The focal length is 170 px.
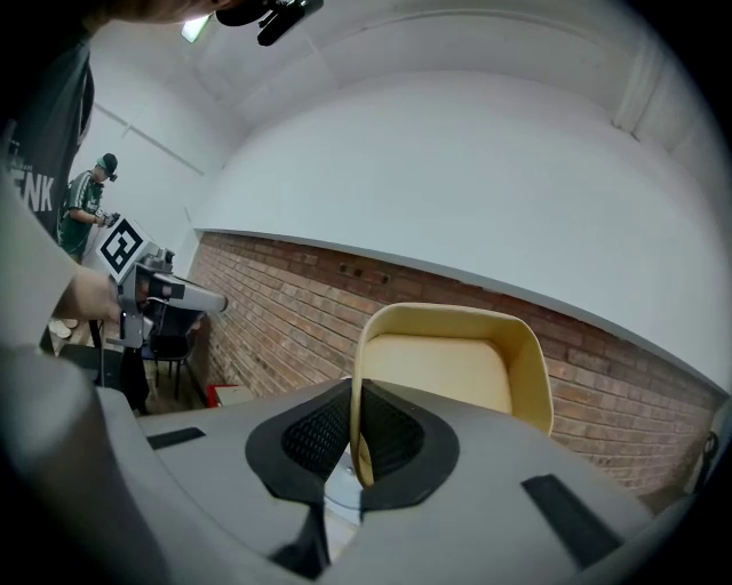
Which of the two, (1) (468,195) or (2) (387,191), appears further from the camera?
(2) (387,191)

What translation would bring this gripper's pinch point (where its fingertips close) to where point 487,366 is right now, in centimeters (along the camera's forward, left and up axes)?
(3.2, -12.7, -1.7)

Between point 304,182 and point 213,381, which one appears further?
point 213,381

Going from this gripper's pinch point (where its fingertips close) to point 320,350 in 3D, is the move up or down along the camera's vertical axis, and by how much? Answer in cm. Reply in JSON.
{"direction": "down", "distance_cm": 18.3}

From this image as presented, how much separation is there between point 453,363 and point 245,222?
4.076ft

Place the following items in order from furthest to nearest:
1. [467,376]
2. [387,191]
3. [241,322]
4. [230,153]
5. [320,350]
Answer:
[230,153], [241,322], [320,350], [387,191], [467,376]

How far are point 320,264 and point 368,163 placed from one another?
1.616 feet

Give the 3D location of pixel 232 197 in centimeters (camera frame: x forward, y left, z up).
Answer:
(113.2, 108.5, 80.4)

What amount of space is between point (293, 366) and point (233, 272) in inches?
35.54

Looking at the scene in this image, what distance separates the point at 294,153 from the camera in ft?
2.904

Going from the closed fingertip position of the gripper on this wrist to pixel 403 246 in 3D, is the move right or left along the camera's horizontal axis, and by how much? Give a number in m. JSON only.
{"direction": "right", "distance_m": 0.126}

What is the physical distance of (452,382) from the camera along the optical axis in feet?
0.435

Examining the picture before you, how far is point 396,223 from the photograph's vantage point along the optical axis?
524 millimetres

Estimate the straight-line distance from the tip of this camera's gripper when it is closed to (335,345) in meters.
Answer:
0.588

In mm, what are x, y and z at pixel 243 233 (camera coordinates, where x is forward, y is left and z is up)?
(1028, 832, 415)

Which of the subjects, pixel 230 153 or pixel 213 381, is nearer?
pixel 213 381

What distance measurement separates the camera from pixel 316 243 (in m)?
0.712

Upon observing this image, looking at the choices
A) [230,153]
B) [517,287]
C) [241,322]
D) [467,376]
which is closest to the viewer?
[467,376]

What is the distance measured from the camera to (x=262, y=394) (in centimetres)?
76.9

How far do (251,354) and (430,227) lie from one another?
1.070m

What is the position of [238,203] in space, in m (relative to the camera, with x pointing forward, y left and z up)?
(1.042, 0.927, 0.667)

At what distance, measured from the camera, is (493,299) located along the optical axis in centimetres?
48.3

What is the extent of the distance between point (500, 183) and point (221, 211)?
74.32 inches

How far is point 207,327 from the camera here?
1.156 meters

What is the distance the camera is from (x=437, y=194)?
0.491 meters

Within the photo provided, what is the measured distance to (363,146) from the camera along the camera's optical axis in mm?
671

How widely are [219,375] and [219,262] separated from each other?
38.06 inches
